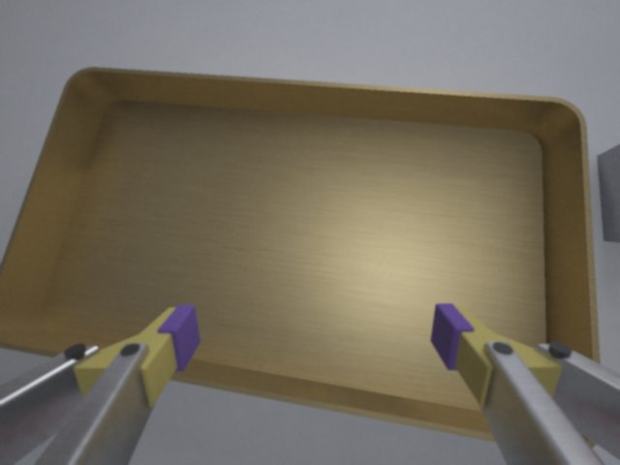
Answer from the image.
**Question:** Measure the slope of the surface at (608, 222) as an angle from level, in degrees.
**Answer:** 90

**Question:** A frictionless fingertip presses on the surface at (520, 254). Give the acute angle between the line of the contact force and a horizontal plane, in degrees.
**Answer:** 90

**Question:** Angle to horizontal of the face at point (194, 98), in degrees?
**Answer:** 90

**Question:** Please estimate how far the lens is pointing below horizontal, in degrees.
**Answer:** 77

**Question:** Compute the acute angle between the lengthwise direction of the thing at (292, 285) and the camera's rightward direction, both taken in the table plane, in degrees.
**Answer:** 8

